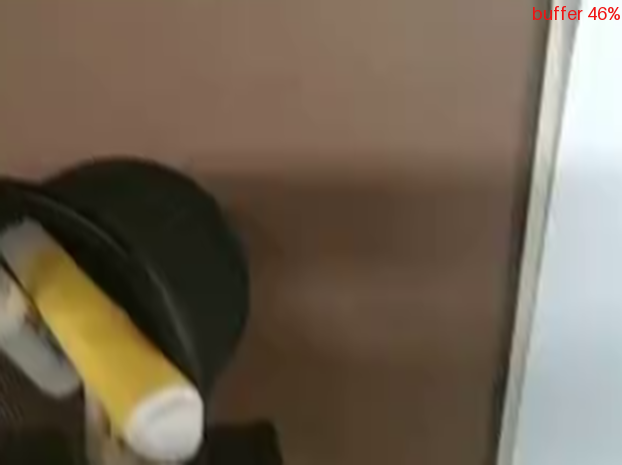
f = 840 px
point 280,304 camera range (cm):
26.0
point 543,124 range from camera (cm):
24.5
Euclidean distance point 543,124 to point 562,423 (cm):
8.7
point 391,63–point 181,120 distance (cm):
6.4
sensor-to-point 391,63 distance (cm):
24.5
